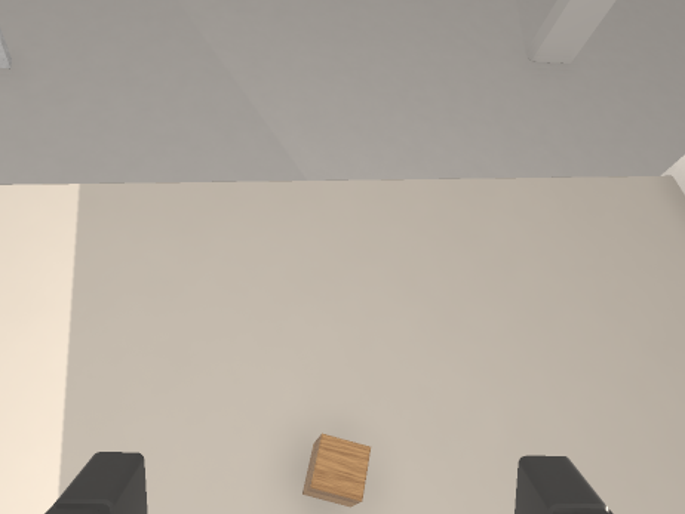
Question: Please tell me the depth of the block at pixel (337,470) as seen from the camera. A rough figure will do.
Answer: About 38 cm

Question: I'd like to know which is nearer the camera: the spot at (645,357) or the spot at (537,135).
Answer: The spot at (645,357)

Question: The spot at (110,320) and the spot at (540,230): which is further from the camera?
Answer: The spot at (540,230)

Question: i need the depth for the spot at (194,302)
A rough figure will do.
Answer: About 46 cm

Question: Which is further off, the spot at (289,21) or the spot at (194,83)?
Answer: The spot at (289,21)

